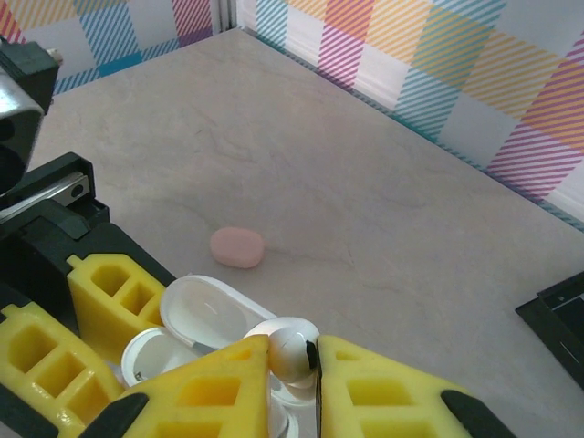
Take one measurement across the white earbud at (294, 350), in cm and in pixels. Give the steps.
True size ≈ 1.8 cm
Opposite edges: (272, 319), (312, 375)
Size in the image = √((312 − 272)² + (375 − 319)²) = 69 px
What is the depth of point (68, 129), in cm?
52.6
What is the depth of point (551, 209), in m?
0.507
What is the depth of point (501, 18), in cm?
43.0
